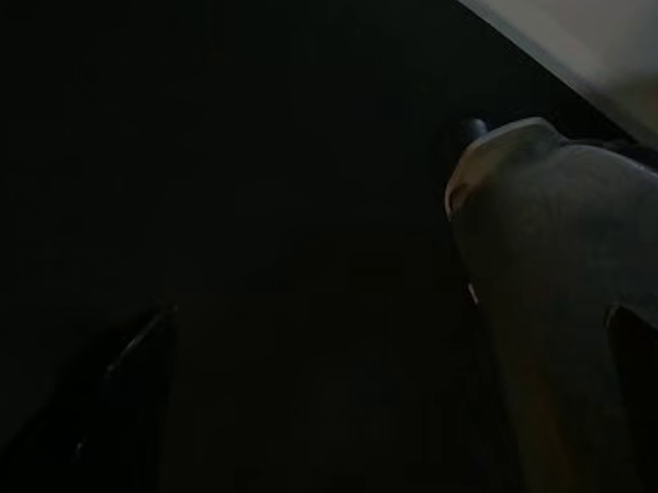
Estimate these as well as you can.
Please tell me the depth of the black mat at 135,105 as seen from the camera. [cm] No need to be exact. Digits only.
57
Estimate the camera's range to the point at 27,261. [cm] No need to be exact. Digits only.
61
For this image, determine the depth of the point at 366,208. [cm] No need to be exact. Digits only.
58
